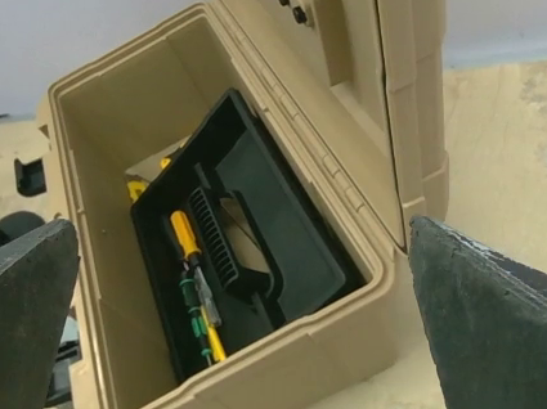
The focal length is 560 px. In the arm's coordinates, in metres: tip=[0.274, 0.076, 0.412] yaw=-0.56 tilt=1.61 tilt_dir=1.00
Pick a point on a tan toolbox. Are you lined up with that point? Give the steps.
Tan toolbox: pixel (315, 35)
Where the gripper would land if lowered straight down: below the image
Error right in the image: about 0.017 m
Error up in the image: about 0.256 m
Image right, in the arm's axes = (cos(yaw), sin(yaw)) = (cos(-0.56), sin(-0.56)) = (0.847, -0.531)
Image up, in the arm's axes = (-sin(yaw), cos(yaw)) = (0.531, 0.847)
Move = error right * image right + error up * image up = 0.017 * (0.847, -0.531) + 0.256 * (0.531, 0.847) = (0.150, 0.208) m
Goal = tip + move = (0.274, 0.076) + (0.150, 0.208) = (0.424, 0.284) m
Length of the move = sqrt(0.150^2 + 0.208^2) = 0.256 m
Lined up (within 0.02 m)? 0.256 >= 0.02, so no
